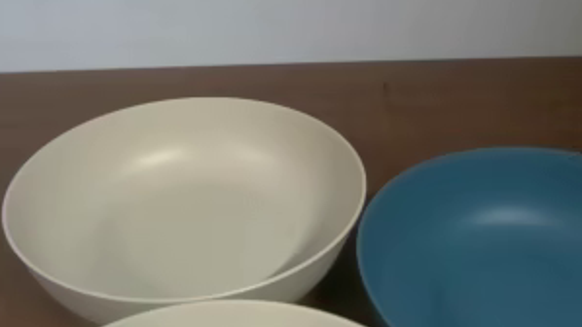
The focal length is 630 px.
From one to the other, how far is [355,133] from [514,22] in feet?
0.748

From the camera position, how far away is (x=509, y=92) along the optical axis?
56.3 centimetres

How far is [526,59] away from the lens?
62.7 cm

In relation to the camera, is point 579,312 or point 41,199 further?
point 41,199

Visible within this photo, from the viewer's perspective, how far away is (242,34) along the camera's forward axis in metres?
0.603

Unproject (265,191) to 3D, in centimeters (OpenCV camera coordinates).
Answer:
(-1.7, 1.8, 42.6)

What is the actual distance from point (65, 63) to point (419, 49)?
1.143 feet

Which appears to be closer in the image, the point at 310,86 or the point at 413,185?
the point at 413,185

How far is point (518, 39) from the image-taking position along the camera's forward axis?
62.1cm

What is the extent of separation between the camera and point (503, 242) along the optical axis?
0.379m

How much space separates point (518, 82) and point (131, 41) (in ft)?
1.197

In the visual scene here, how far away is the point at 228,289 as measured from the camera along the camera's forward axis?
0.351 meters

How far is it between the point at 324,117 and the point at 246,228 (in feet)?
0.524

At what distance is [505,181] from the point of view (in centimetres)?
38.4

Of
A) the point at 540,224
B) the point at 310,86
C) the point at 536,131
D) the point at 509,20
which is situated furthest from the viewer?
the point at 509,20

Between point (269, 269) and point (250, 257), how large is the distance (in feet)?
0.054

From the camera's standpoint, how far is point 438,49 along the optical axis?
621mm

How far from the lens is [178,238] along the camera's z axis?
0.387 m

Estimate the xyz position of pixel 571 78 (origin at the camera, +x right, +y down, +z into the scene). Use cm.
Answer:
(25.8, -7.9, 58.6)

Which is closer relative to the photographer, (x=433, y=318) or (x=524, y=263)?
(x=433, y=318)

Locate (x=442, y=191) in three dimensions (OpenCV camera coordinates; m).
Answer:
(0.088, 0.016, 0.372)

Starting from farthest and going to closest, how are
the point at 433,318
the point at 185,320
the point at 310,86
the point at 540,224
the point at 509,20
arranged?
the point at 509,20
the point at 310,86
the point at 540,224
the point at 433,318
the point at 185,320

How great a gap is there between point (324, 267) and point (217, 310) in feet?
0.223
